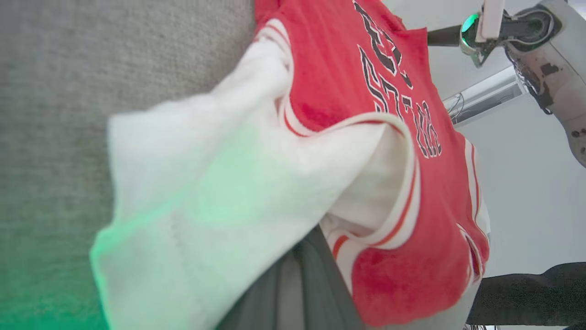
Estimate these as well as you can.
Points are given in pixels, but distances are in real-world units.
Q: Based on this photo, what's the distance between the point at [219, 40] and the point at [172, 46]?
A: 1.9cm
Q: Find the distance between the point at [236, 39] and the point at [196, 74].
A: 2.9cm
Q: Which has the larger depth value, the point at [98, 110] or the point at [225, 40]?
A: The point at [225, 40]
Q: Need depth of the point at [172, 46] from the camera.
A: 7.5cm
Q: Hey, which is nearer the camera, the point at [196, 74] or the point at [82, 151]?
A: The point at [82, 151]
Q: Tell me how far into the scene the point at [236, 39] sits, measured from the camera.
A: 9.4cm
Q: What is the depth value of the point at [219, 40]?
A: 8.7cm
